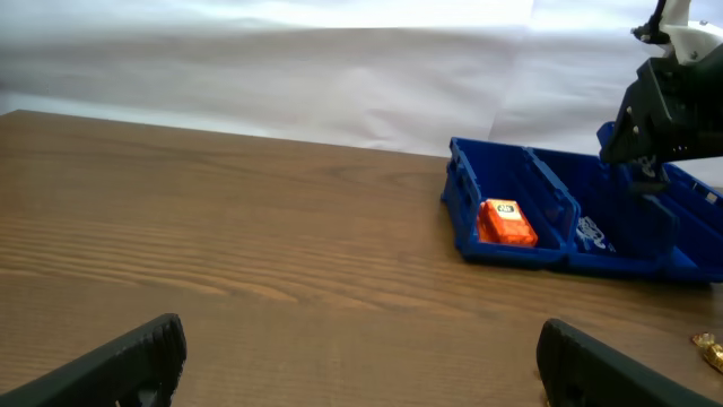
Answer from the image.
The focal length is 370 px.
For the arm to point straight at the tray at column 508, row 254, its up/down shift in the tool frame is 137 mm down.
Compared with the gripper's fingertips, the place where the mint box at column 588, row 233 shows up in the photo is higher.
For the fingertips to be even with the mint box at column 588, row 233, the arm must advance 312 mm.
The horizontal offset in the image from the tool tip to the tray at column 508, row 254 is 142 mm to the right.
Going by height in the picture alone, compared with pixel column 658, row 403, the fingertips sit higher.
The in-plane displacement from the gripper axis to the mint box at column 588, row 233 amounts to 255 mm to the right and 147 mm down.
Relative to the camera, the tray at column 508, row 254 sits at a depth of 370 mm.
